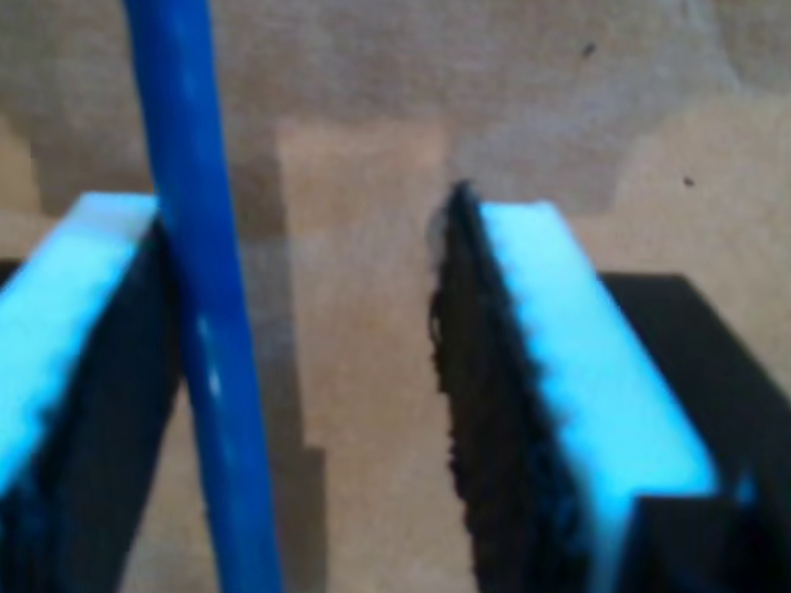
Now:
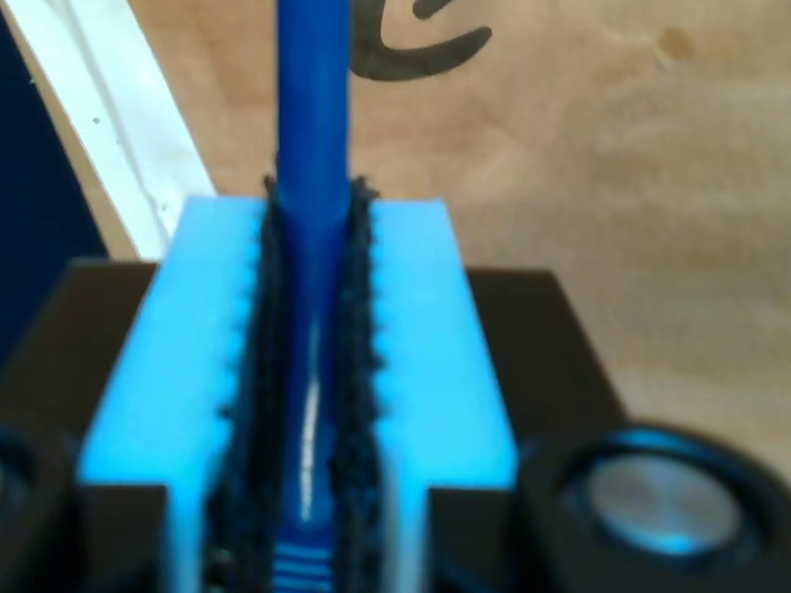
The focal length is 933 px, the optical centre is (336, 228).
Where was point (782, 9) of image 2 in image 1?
out of view
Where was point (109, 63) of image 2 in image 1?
out of view
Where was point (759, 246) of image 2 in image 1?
out of view
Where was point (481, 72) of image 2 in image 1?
out of view
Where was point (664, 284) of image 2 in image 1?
out of view
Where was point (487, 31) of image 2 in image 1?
out of view
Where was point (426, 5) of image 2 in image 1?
out of view
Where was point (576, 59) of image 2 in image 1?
out of view
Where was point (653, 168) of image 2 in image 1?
out of view
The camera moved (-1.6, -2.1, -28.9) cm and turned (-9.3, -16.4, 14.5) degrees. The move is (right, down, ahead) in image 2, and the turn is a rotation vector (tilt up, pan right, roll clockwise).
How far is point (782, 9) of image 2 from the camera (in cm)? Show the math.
Same point in image 1: out of view, so can't triangulate
Depth ≈ 30.5 cm
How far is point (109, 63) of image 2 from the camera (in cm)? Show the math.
Same point in image 1: out of view, so can't triangulate
Depth ≈ 34.4 cm
